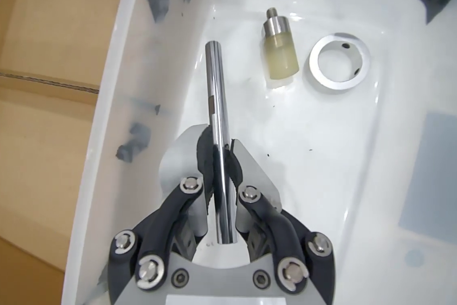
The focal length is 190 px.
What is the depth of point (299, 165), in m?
0.17
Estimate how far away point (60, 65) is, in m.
0.22
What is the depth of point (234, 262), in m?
0.18
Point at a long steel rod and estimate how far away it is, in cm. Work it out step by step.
Location: (223, 188)
Edge pixels: (215, 41), (227, 243)
Apparent span = √((227 − 215)² + (243 − 41)²) = 202 px
Physical span ≈ 13.2 cm
Depth = focal length × physical span ÷ apparent span = 190 × 13.2 ÷ 202 = 12.4 cm
